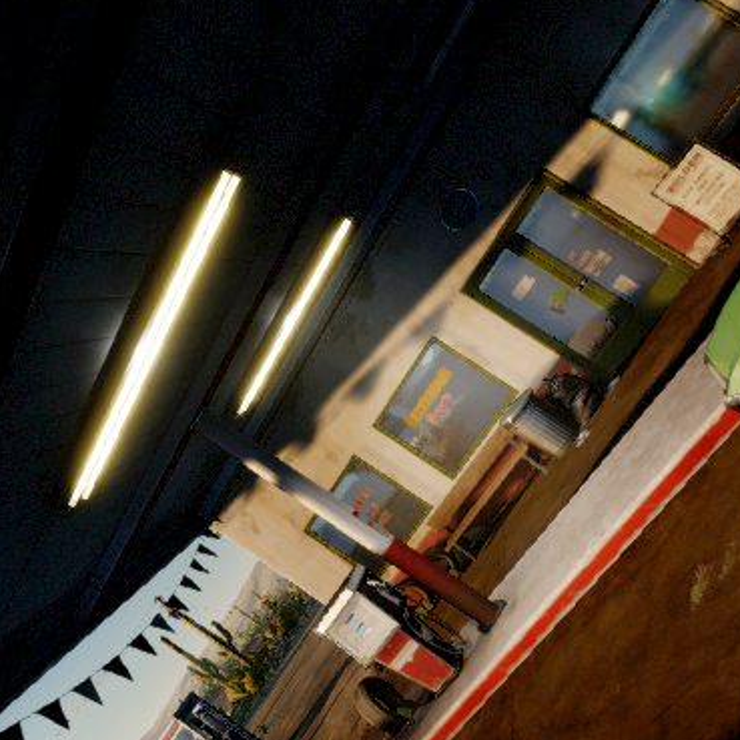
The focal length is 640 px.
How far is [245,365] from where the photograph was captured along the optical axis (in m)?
8.43

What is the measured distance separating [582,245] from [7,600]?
8.53 meters

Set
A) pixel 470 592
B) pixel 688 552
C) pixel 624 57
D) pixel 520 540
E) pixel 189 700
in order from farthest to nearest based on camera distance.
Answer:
1. pixel 189 700
2. pixel 624 57
3. pixel 520 540
4. pixel 470 592
5. pixel 688 552

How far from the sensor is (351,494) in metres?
10.8

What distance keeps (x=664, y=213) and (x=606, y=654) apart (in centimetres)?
666

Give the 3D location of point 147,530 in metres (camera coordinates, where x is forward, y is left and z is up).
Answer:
(8.54, 3.13, -2.27)

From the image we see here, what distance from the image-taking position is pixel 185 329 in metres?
5.81

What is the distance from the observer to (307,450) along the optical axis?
35.3ft

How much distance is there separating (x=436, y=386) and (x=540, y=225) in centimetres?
270

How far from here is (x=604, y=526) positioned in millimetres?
5774

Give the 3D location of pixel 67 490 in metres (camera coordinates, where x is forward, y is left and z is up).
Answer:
(4.97, 2.48, -0.99)

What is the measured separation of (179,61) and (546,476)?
24.7 feet

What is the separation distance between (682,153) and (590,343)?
2.59m

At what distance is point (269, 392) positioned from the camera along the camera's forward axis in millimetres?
10523

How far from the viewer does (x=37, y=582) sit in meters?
5.79

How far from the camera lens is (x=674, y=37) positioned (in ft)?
30.3

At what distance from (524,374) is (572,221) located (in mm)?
2200

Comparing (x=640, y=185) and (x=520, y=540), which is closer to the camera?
(x=520, y=540)

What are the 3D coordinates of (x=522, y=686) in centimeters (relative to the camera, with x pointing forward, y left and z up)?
(552, -137, -286)

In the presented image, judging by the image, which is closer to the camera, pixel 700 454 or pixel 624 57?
pixel 700 454

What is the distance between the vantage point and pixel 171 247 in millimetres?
4531

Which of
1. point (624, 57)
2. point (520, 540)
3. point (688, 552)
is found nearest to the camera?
point (688, 552)

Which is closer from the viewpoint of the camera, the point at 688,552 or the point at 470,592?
the point at 688,552
